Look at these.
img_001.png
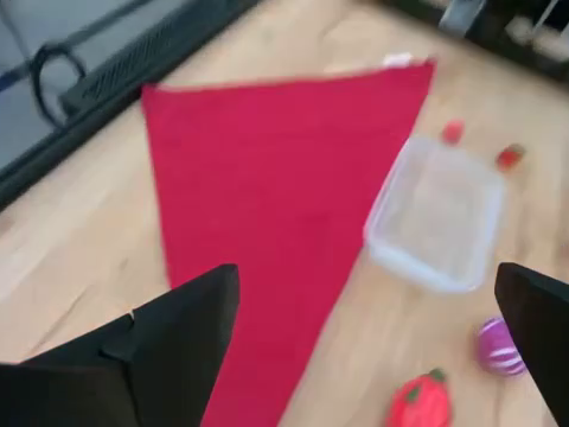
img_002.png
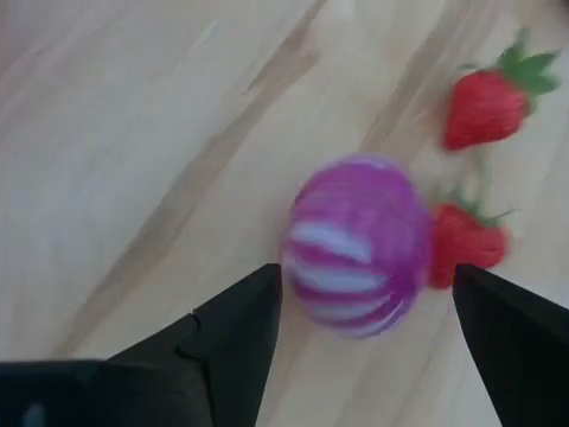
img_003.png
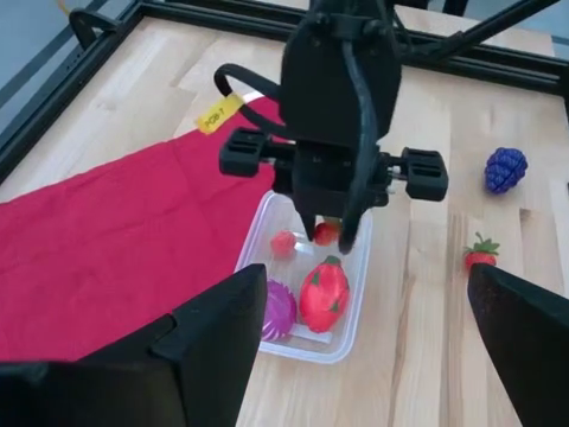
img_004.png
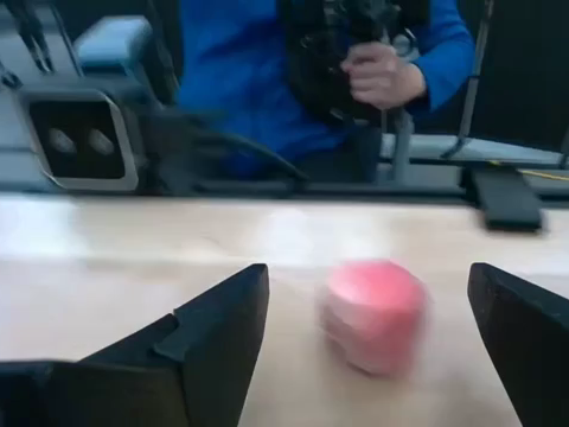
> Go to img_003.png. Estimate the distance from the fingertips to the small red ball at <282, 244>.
About 32.1 cm.
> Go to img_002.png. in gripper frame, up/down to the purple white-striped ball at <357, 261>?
Offset is 1.0 cm up.
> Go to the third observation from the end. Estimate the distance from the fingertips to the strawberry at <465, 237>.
Estimated at 4.8 cm.
